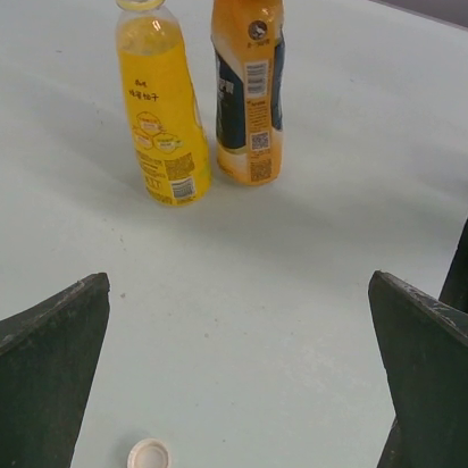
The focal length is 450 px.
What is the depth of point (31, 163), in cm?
47.2
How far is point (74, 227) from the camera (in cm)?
43.3
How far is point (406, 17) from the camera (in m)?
0.60
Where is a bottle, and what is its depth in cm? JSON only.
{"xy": [164, 119], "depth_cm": 34.0}
